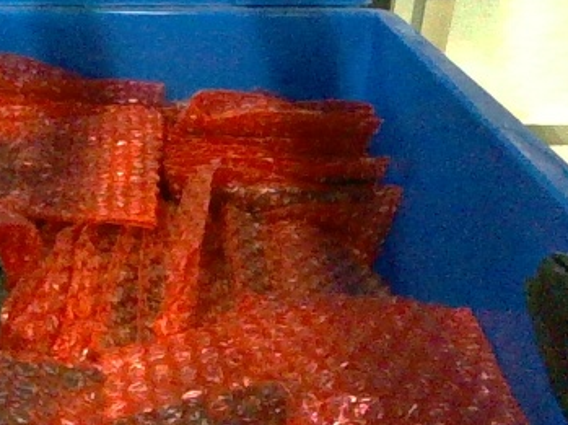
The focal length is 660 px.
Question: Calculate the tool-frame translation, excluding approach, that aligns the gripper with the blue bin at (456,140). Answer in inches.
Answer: Right by 4.5 inches, down by 3.9 inches.

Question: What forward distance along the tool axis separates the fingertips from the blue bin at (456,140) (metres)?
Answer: Around 0.205 metres.

